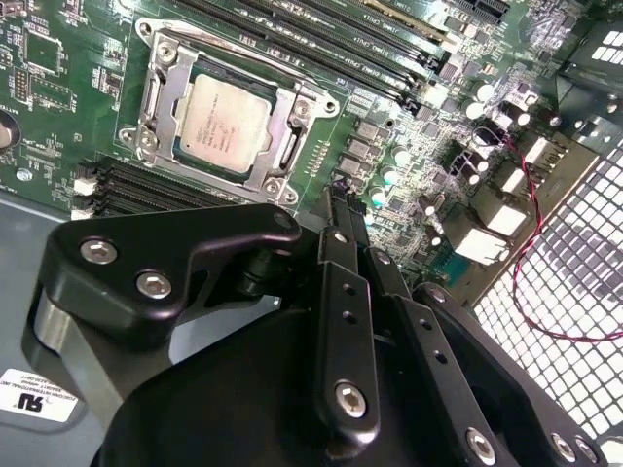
(1) the depth at the point at column 278, row 224? Tell me briefly.
Solution: 109 mm, roughly.
(2) I want to know how far the point at column 270, row 60 is from the camera. Tell me briefly.
Solution: Its depth is about 184 mm.
(3) Which lies at the greater depth: the point at column 603, row 241 or the point at column 235, row 109? Tell me briefly.
Solution: I'd go with the point at column 235, row 109.
(4) Depth comparison between the point at column 357, row 299 and the point at column 579, row 162: which is farther? Tell me briefly.
Solution: I think the point at column 579, row 162.
(5) Estimate, in the real 3D scene, the distance from the point at column 577, row 228 to the point at column 603, row 241. Tell me briefly.
Solution: Around 15 mm.
